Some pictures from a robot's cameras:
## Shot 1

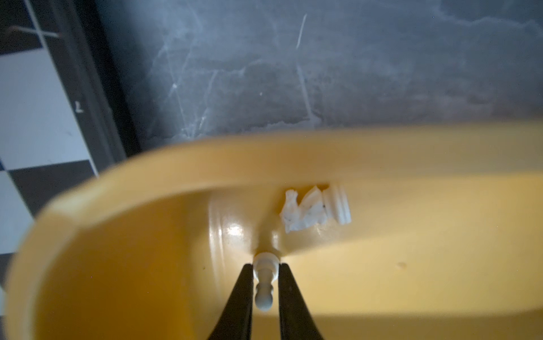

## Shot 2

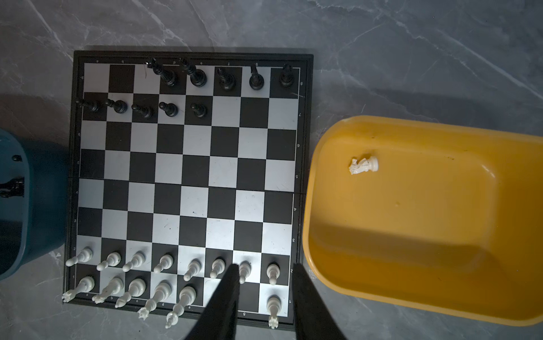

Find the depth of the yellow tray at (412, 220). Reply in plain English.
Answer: About 9.4 in from the camera.
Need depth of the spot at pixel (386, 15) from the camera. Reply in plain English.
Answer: Estimated at 9.7 in.
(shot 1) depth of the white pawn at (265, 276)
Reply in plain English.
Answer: Roughly 3.7 in from the viewpoint.
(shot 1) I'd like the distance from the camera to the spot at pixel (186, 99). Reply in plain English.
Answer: It's 3.3 in away.
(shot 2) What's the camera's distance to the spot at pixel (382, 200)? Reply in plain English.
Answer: Roughly 9.5 in from the viewpoint.
